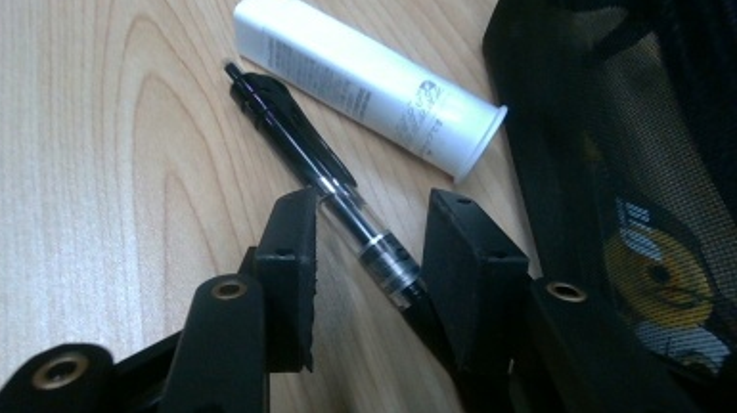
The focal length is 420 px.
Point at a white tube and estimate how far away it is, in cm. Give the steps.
Pixel: (341, 67)
Opposite edges: (240, 4), (485, 147)
Apparent span = sqrt((485 - 240)^2 + (147 - 4)^2) = 284 px
True span: about 8.7 cm
Depth = focal length * true span / apparent span = 420 * 8.7 / 284 = 12.9 cm
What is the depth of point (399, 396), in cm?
10.6
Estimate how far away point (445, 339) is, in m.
0.11
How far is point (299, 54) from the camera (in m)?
0.13
